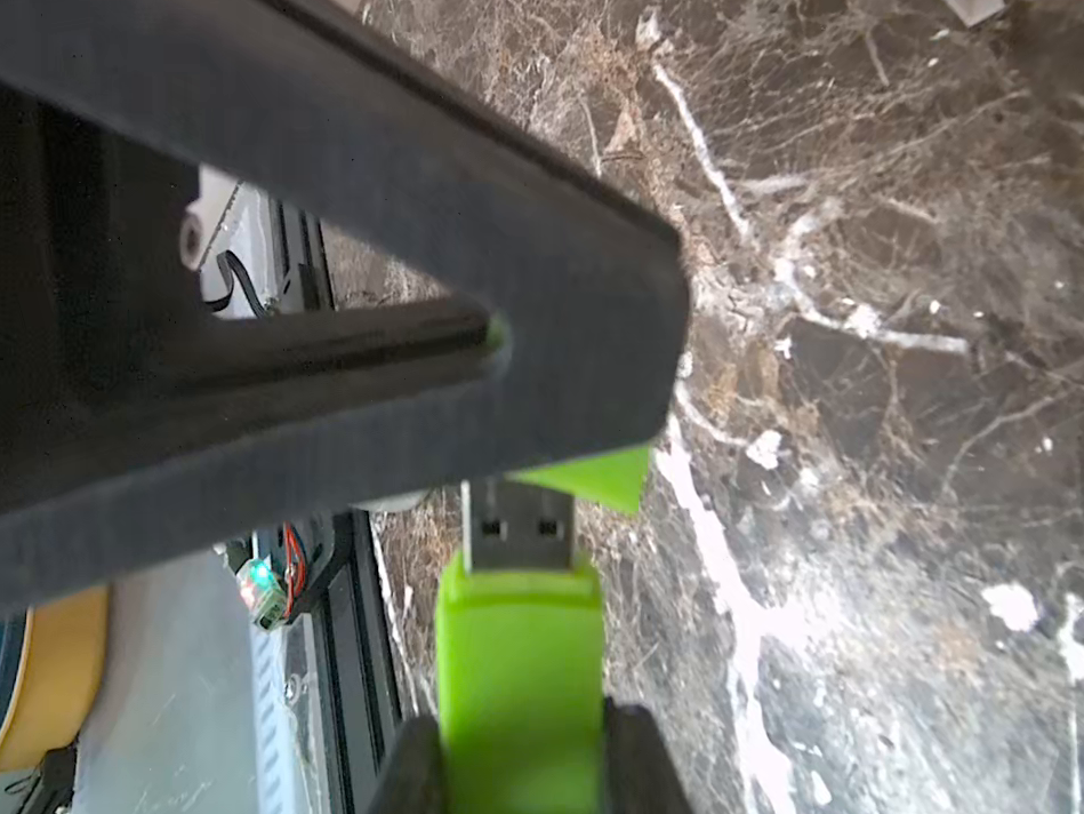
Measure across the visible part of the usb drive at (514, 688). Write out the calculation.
Real size ~ 1.8 cm
Edge pixels: (438, 688), (602, 688)
Size in pixels = 602 - 438 = 164 px
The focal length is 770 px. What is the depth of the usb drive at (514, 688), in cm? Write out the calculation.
Depth = focal length * real size / size in pixels = 770 * 1.8 / 164 = 8.5 cm
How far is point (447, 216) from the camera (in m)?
0.06
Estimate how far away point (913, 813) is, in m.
0.15
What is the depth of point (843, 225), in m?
0.20
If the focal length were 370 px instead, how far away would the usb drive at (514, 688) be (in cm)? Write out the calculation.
Depth = focal length * real size / size in pixels = 370 * 1.8 / 164 = 4.1 cm
